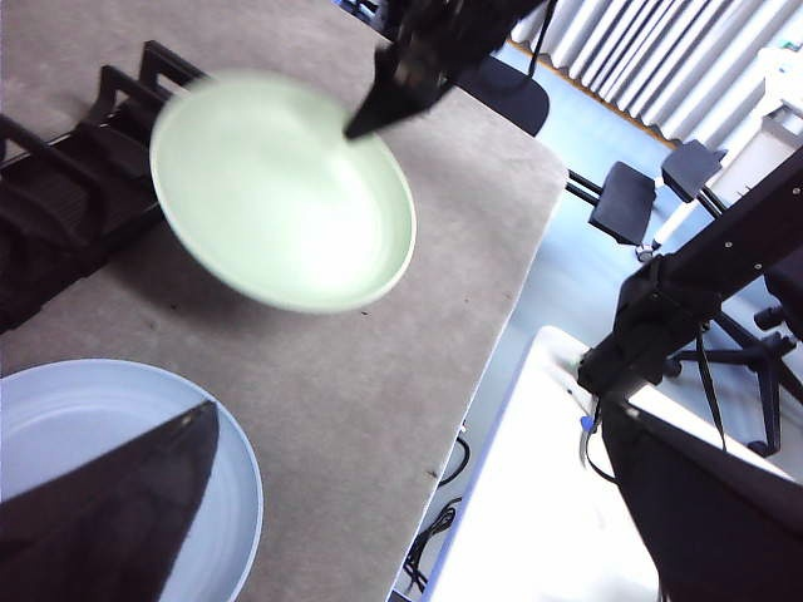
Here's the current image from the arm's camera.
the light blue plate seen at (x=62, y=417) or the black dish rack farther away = the black dish rack
